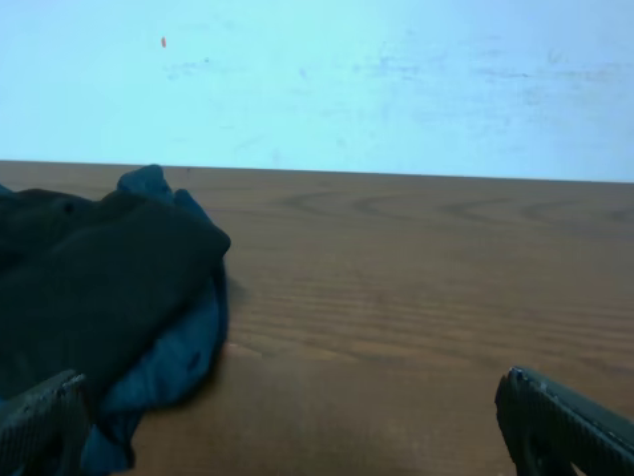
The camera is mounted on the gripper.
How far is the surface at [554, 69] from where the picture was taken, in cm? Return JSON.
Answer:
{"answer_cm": 54.1}
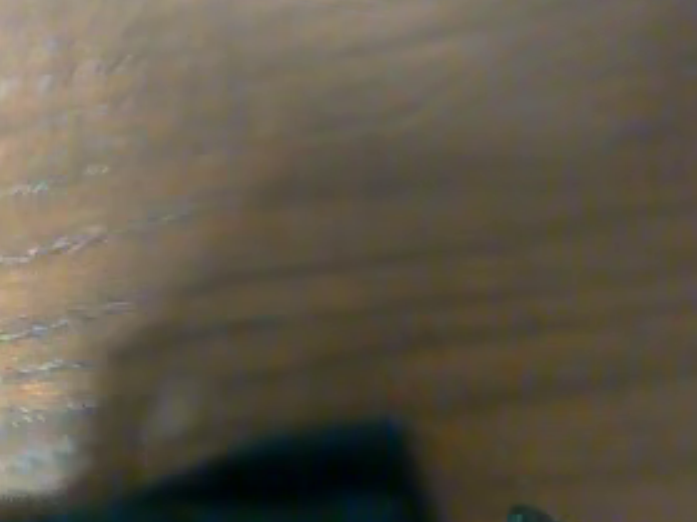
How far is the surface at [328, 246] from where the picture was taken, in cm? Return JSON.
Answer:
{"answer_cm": 12.0}
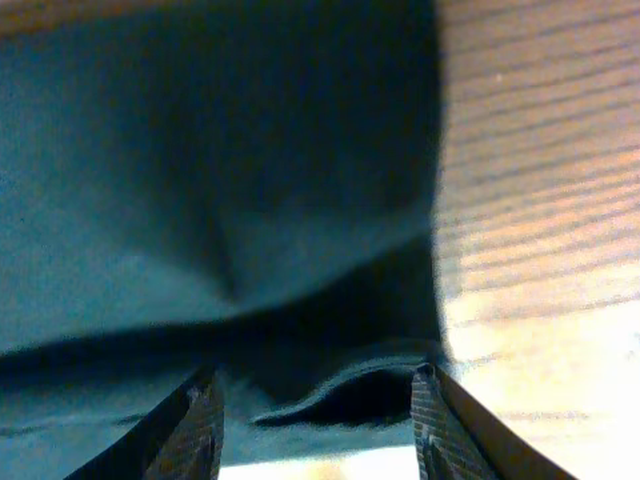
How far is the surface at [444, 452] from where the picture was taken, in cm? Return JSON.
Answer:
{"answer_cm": 7.5}
